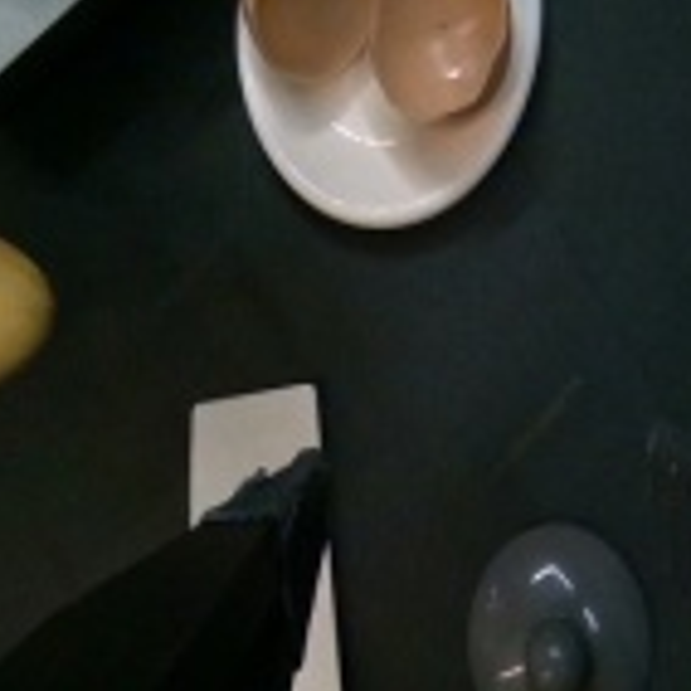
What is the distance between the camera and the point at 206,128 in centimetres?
27.8

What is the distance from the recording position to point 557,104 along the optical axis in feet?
0.792

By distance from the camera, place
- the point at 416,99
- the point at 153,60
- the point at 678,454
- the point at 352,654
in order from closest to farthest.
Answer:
the point at 678,454
the point at 416,99
the point at 352,654
the point at 153,60

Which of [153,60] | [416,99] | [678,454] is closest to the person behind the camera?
[678,454]

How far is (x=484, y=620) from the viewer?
23.8cm

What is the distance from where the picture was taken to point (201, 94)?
0.279 metres

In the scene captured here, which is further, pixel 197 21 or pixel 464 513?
pixel 197 21

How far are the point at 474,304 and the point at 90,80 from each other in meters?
0.153

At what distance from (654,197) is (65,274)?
0.678 ft

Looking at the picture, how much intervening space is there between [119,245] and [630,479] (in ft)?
0.613

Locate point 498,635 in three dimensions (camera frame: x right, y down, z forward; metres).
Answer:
(0.048, 0.068, 0.234)

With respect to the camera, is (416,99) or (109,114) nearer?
(416,99)

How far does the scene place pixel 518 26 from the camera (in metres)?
0.237

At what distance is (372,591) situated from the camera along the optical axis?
0.253m

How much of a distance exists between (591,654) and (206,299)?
15.6cm

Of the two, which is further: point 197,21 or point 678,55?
point 197,21

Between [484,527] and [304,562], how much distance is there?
124 millimetres

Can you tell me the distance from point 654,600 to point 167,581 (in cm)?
17.7

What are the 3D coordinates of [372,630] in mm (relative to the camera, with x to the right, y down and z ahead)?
(9, 71, 253)

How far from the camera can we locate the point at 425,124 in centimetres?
22.5

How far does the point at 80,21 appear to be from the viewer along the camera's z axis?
27.3cm

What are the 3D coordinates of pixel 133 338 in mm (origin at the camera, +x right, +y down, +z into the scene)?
(-74, -1, 284)

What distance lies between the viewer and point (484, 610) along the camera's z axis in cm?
23.8
